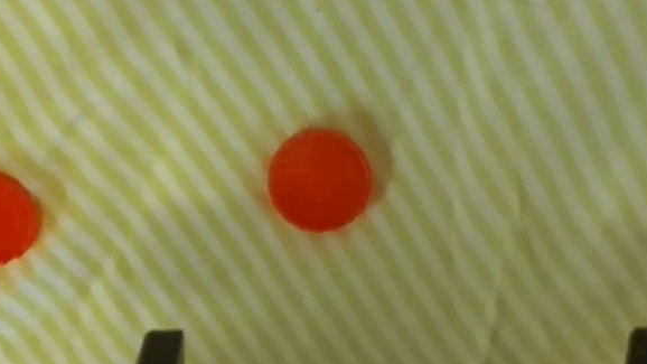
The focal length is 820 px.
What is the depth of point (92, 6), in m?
0.228
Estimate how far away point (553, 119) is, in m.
0.242
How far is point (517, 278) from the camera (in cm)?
26.2
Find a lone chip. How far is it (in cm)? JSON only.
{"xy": [320, 178], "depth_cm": 24.8}
